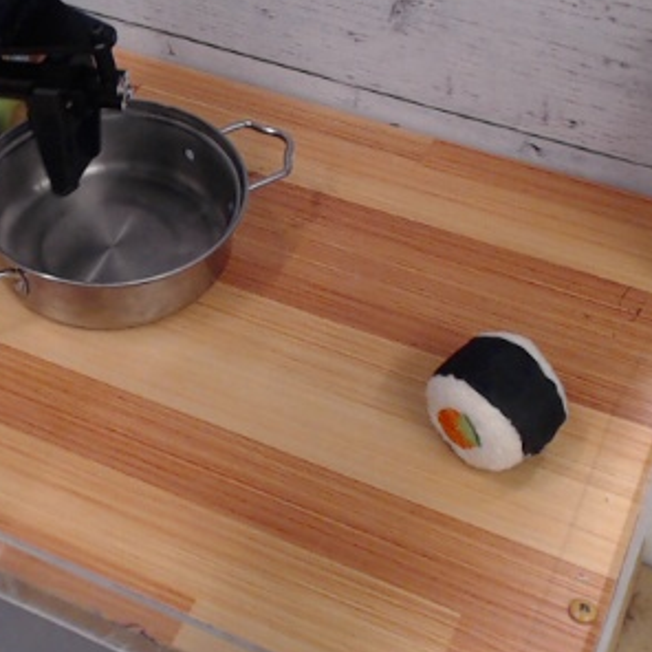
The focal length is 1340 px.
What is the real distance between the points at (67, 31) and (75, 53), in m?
0.010
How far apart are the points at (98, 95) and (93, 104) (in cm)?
0.5
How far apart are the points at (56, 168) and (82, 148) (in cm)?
1.7
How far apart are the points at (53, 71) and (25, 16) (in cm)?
2.3
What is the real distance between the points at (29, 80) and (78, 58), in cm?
1.9
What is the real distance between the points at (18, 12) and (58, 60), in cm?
2.2
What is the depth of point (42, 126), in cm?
46.3
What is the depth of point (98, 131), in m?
0.490
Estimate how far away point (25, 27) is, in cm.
45.4
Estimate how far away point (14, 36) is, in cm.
45.2
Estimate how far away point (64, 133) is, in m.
0.462
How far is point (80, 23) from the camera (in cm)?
44.9
